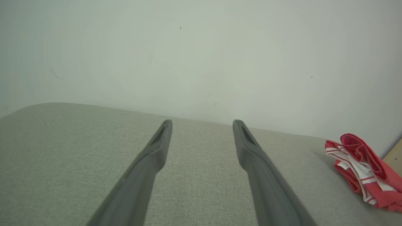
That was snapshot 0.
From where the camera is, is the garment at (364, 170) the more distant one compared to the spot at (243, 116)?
No.

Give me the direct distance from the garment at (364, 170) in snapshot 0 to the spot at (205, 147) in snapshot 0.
Straight line: 34.4 cm.

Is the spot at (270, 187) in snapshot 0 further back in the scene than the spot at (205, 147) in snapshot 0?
No.

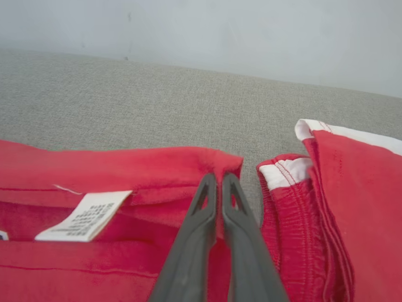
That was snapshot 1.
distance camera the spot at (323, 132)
14.0 cm or so.

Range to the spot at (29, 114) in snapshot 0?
Close to 32.5 cm.

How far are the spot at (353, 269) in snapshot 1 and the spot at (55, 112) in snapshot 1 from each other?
Estimated: 27.0 cm.

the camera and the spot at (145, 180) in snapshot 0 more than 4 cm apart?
Yes.

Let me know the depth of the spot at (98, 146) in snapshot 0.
27.4 cm.

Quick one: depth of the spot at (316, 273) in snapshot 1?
It's about 11.0 cm away.

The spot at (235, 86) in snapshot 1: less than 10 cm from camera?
No.

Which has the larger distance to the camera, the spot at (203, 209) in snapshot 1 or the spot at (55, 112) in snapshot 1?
The spot at (55, 112) in snapshot 1 is deeper.

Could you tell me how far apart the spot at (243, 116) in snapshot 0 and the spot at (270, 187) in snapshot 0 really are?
61.2 cm or so.

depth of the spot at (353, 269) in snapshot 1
Depth: 9.8 cm.

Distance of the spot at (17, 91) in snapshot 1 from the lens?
It's about 26.2 cm away.

